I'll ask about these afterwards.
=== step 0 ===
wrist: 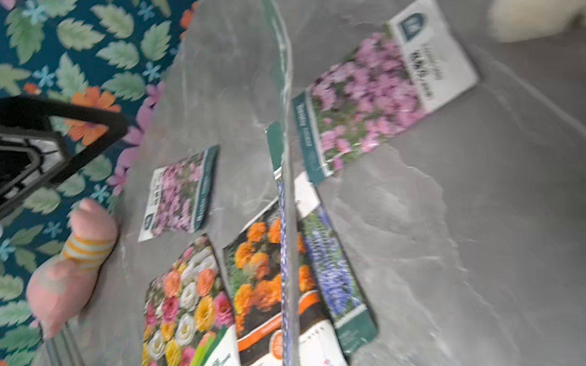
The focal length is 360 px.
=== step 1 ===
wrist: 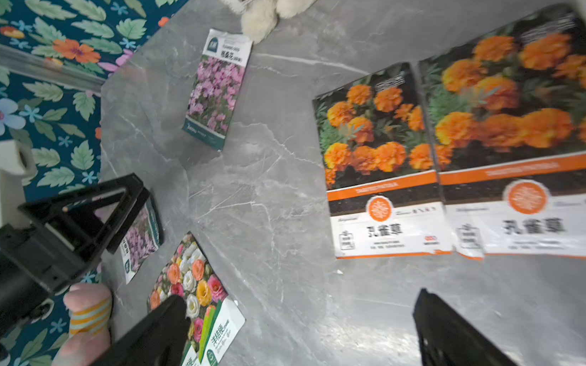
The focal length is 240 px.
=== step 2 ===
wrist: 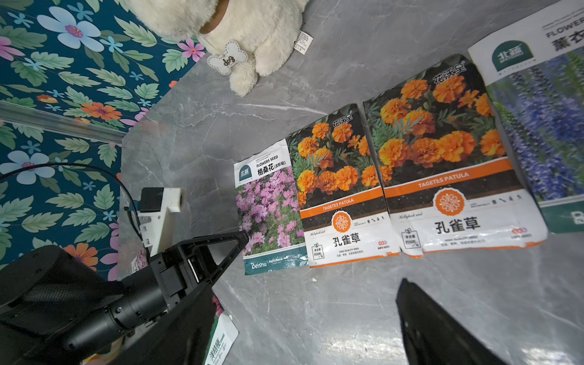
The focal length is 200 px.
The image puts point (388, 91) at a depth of 0.238 m.
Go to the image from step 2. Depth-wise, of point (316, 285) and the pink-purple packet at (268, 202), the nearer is point (316, 285).
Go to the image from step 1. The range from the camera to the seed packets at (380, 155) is 0.246 m.
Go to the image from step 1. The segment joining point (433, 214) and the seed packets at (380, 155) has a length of 0.071 m.
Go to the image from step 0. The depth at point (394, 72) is 0.348 m.
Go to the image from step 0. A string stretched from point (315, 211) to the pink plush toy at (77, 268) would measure 0.451 m.
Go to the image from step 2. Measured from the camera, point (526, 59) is 0.178 m away.
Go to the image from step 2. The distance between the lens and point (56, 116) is 0.595 m.
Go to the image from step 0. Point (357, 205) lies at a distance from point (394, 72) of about 0.121 m.
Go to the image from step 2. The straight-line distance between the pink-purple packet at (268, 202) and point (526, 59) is 0.312 m.
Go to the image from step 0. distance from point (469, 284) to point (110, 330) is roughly 0.519 m
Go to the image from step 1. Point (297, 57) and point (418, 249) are 0.252 m apart.
